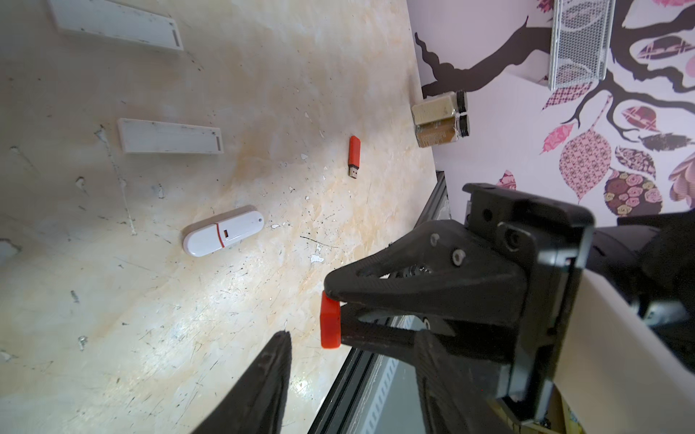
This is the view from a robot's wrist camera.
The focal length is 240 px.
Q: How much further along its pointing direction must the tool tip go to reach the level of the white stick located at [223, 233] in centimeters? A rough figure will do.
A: 9 cm
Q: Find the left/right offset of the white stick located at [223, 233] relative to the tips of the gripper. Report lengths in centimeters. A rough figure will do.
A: left 9 cm
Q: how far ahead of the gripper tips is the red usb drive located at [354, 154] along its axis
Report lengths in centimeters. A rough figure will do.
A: 26 cm
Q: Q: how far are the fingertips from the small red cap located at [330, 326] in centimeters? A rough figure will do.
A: 1 cm
